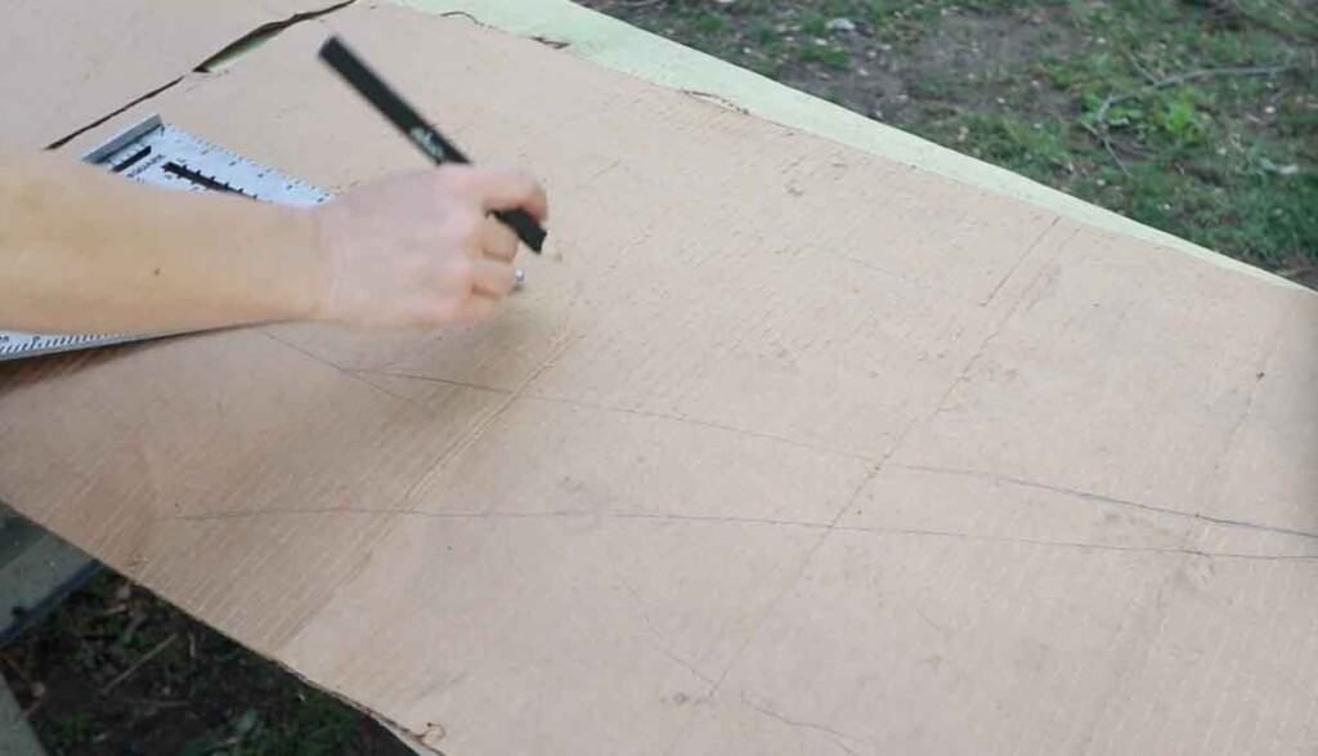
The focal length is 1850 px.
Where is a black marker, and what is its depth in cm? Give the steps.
Location: (416, 126)
Edges: (323, 45), (542, 246)
Apparent span = √((542 - 323)² + (246 - 45)²) = 297 px
True span ≈ 15.5 cm
Depth = focal length × true span / apparent span = 1850 × 15.5 / 297 = 96.5 cm
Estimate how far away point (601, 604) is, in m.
0.856
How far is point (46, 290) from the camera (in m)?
0.844
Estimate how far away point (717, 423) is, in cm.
92.5
